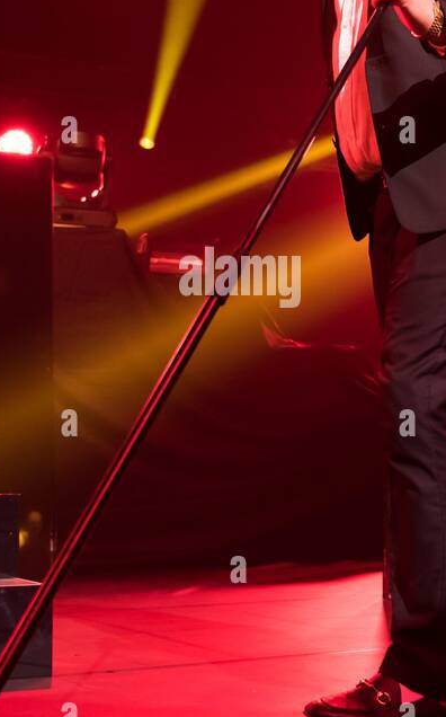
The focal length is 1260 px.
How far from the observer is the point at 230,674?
8.10 feet

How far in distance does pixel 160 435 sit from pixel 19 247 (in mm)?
1776

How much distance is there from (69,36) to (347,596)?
6120 mm

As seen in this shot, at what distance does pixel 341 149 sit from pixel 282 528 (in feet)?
10.0

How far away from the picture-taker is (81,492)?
4.76 metres

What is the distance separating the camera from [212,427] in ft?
16.9

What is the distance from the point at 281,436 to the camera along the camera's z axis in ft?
17.2

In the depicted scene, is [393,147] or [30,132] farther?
[30,132]

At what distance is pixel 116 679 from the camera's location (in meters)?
2.44

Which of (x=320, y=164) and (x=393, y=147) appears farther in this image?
(x=320, y=164)

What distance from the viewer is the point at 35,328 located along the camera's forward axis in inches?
135

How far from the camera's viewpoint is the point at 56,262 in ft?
16.0

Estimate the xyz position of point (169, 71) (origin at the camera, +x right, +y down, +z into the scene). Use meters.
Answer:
(-0.39, -2.11, 9.20)

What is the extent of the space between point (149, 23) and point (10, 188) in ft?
19.9

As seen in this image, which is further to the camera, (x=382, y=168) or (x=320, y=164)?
(x=320, y=164)

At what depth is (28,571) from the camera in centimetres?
337

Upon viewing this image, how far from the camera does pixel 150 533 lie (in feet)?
15.9

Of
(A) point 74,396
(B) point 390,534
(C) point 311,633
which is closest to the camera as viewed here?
(B) point 390,534

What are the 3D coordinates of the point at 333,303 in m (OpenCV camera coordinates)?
(0.66, -0.33, 7.47)

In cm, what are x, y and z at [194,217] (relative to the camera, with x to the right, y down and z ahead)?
(-21, -105, 929)

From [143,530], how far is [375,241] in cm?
280

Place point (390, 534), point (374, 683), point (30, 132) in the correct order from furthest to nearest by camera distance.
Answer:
point (30, 132) > point (390, 534) > point (374, 683)

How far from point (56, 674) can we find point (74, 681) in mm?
97
